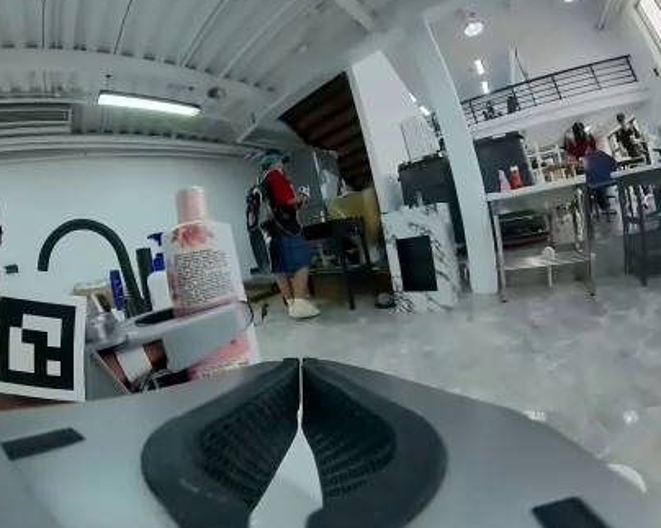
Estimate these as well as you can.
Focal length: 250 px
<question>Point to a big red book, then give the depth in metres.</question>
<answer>I'd need a view that shows the big red book, and this one doesn't.</answer>
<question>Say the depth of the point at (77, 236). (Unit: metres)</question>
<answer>Approximately 2.26 m</answer>
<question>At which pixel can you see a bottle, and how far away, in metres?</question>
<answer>(203, 267), 0.19 m</answer>
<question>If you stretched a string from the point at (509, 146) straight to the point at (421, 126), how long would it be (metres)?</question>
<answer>Approximately 1.77 m</answer>
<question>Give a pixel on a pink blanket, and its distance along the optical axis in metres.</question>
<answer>I don't see a pink blanket.</answer>
